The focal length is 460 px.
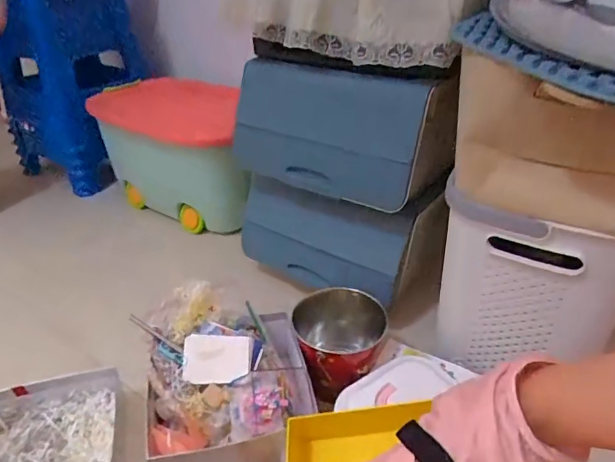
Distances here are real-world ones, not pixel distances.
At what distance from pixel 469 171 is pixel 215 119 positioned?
0.764 m

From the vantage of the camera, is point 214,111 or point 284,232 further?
point 214,111

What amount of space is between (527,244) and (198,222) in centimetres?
80.6

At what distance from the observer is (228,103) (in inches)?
48.08

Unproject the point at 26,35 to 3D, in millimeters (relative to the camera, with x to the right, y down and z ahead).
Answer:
(-755, -524, 1249)

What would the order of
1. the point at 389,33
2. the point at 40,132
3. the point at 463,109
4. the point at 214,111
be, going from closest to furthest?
the point at 463,109, the point at 389,33, the point at 214,111, the point at 40,132

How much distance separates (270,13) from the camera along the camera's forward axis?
2.563 ft

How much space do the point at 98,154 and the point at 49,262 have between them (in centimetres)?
38.0

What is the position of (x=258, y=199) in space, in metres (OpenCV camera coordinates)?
(-0.099, -0.062, 0.927)

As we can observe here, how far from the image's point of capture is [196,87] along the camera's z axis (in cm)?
129.6

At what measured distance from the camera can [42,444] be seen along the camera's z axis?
0.648 m

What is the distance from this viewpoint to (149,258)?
1475 mm

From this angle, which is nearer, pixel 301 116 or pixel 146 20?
pixel 301 116

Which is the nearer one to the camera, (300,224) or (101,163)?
(300,224)

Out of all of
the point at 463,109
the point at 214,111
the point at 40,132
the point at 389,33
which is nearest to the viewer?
the point at 463,109

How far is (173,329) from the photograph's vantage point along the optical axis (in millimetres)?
730

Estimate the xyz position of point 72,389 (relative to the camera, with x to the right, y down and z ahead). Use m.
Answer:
(-0.374, 0.252, 0.738)

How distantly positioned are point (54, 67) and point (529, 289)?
1.303 meters

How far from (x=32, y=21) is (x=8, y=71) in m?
0.217

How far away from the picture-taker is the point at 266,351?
73.2cm

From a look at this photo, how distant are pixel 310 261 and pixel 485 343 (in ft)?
1.165

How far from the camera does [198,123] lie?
1.219 meters

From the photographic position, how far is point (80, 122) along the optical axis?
133.9cm
